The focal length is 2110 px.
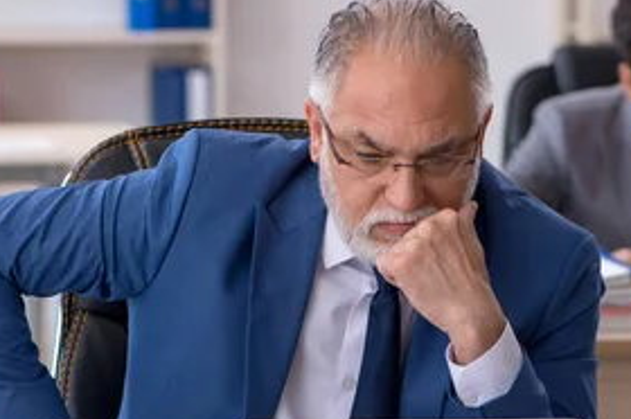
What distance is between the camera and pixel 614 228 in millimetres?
3727

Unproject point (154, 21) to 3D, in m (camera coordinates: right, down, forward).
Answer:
(-0.47, -0.55, 6.22)

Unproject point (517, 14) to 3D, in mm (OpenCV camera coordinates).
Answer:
(628, -608, 6555)

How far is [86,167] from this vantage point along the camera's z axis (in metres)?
2.47

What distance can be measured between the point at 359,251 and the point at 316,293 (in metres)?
0.16

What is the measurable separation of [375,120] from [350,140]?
38 millimetres

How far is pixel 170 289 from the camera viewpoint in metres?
2.21

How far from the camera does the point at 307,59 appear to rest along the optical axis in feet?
21.6

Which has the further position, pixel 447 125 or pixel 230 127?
pixel 230 127

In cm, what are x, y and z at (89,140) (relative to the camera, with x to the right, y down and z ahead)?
(-58, -18, 547)

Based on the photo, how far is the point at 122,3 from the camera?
6497 mm

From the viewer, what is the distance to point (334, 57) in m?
2.06

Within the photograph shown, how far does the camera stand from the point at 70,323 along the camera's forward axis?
2.40 meters

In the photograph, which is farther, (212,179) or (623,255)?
(623,255)

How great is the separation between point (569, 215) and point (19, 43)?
288 cm

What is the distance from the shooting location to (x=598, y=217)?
372 centimetres

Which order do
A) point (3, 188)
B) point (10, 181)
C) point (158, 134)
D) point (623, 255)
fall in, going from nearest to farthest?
point (158, 134)
point (623, 255)
point (10, 181)
point (3, 188)

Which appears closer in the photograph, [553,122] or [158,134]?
[158,134]

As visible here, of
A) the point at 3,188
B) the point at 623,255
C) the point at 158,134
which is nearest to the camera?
the point at 158,134

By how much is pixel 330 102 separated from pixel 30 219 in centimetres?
37

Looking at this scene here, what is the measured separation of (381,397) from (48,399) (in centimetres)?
34

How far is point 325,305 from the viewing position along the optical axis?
2.24m

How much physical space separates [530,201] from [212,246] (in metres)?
0.34
